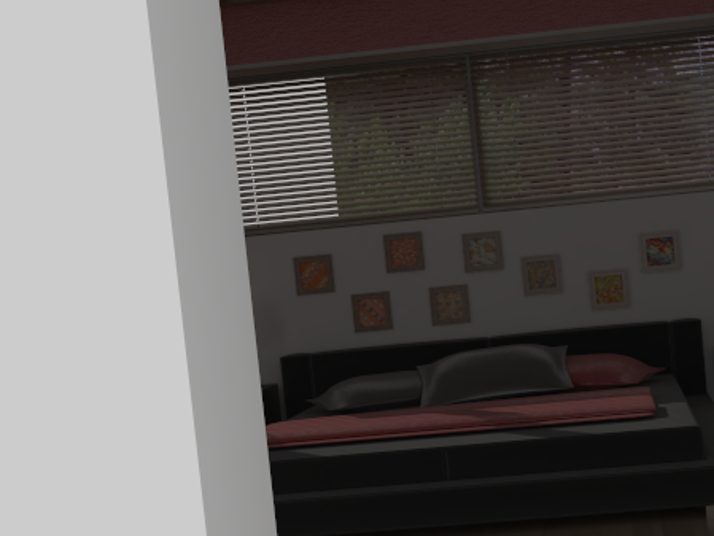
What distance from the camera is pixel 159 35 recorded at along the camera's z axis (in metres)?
1.05

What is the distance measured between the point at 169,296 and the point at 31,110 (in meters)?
0.16

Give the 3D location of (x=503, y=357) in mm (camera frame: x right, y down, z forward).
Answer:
(684, 416, 6560)

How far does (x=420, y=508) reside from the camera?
488cm

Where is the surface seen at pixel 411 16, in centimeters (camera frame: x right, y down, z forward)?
(29, -130, 744)

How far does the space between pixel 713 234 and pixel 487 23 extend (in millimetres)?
1596

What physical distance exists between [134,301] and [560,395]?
16.7 feet

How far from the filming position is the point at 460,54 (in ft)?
24.9

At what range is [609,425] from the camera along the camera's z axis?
5138 mm

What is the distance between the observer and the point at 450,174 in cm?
759

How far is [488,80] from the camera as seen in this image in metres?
7.61

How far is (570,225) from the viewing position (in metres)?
7.21

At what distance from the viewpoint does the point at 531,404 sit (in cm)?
567

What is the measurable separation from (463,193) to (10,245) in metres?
6.59

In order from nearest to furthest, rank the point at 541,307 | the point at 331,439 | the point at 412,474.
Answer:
the point at 412,474, the point at 331,439, the point at 541,307

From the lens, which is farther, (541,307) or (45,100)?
(541,307)

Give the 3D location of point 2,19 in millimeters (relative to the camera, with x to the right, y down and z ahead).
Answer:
(-250, -175, 1048)

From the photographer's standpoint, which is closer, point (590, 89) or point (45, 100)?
point (45, 100)

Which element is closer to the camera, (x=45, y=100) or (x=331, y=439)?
(x=45, y=100)

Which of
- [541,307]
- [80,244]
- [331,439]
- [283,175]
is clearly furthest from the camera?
[283,175]

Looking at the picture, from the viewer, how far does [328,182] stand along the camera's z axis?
25.2 feet

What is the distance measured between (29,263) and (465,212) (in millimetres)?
6572

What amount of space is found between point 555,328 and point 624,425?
2153 millimetres
